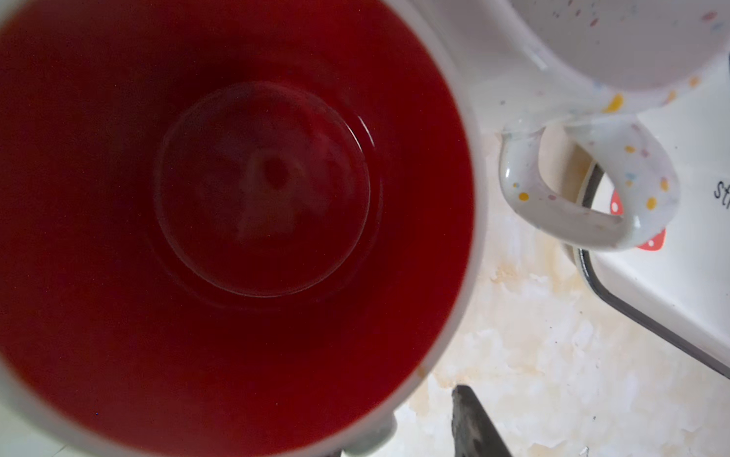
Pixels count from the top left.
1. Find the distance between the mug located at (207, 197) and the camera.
0.12 metres
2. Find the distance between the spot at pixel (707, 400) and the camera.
0.24 metres
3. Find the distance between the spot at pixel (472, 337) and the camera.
0.17 metres
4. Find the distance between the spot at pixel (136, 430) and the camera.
0.06 metres
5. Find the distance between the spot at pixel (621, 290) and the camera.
0.19 metres
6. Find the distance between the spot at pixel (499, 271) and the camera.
0.17 metres
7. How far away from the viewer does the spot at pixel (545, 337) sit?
0.18 metres
